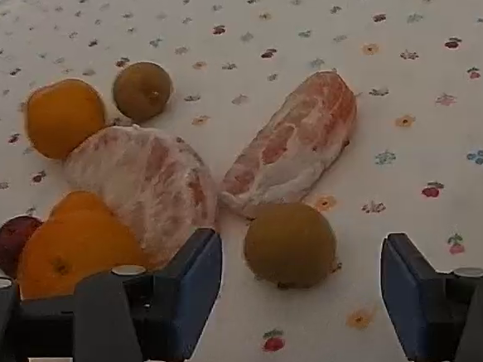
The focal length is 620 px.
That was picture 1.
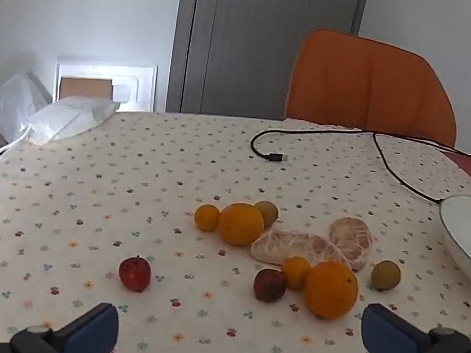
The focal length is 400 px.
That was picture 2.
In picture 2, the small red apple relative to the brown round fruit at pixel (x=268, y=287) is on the left.
